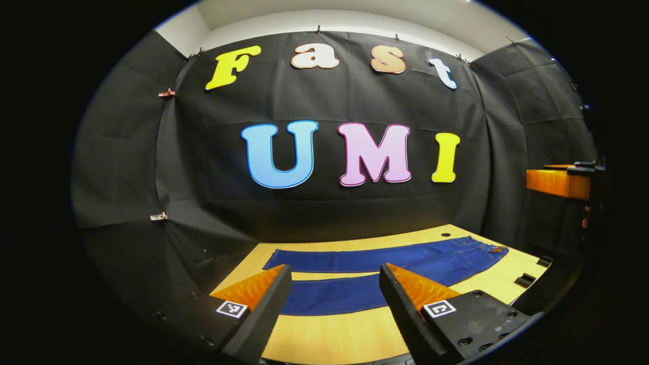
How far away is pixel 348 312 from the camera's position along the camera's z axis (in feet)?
1.160

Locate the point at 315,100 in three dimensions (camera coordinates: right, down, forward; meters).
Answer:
(-0.050, -0.445, 0.778)

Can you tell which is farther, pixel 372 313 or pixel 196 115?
pixel 196 115

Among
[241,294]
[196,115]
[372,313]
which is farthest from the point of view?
[196,115]

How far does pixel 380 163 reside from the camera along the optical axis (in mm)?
803

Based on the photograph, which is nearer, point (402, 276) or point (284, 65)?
point (402, 276)

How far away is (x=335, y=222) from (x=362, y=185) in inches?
9.37

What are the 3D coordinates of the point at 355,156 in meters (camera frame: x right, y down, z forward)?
(0.139, -0.134, 0.803)

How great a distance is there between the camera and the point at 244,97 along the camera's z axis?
2.477 ft

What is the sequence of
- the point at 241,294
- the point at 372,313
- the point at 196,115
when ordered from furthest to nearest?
the point at 196,115 > the point at 372,313 > the point at 241,294

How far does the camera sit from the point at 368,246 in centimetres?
77.7

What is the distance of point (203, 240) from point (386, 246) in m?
0.929

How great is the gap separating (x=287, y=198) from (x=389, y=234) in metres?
0.559

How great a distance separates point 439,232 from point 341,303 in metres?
0.747

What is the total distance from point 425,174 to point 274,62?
107.2 cm

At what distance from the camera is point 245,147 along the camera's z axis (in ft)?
2.527

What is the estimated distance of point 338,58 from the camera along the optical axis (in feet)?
2.528

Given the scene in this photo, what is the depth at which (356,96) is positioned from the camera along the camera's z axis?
790mm

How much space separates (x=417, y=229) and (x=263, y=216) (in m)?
0.815

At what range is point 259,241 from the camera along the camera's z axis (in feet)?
2.722

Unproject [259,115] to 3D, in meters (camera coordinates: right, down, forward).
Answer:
(-0.312, -0.359, 0.763)

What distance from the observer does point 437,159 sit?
2.724 feet
